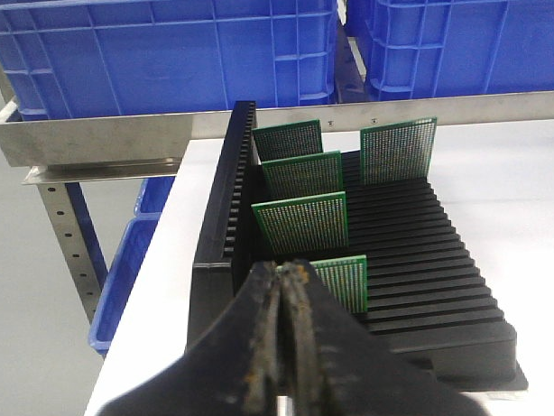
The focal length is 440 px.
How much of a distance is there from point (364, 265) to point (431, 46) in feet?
1.221

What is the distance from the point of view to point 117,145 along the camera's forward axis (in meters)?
0.596

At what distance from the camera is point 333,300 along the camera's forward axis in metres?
0.097

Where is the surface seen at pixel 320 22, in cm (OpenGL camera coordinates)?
(5.0, 21.3, -50.1)

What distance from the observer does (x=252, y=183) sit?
339 mm

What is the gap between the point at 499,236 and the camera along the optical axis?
1.252 ft

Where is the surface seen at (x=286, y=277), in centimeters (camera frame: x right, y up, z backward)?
(0.2, -1.8, -11.3)

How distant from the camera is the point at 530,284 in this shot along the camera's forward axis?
1.092 feet

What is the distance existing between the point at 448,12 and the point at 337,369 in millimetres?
527

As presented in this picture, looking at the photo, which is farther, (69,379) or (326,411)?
(69,379)

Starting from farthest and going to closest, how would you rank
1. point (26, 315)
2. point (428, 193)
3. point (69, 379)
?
point (26, 315), point (69, 379), point (428, 193)

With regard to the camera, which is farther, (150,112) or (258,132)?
(150,112)

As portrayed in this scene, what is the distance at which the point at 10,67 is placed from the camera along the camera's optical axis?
0.533 meters

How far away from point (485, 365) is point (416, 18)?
39.4 centimetres

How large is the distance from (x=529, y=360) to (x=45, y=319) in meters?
1.300

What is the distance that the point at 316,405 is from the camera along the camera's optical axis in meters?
0.074

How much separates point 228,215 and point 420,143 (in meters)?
0.187

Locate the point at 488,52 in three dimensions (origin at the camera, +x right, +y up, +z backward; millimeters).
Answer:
(256, 188, -531)

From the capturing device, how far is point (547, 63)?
543 mm

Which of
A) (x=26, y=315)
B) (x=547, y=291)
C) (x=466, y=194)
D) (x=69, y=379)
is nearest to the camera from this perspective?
(x=547, y=291)

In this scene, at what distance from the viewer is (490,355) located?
0.840ft

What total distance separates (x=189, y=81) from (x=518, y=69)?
1.348ft

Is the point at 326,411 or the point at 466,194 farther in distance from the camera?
the point at 466,194
